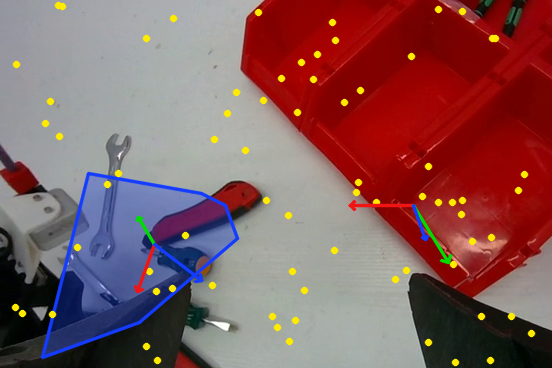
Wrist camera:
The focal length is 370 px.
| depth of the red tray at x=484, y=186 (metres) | 0.357 |
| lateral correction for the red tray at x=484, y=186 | right |
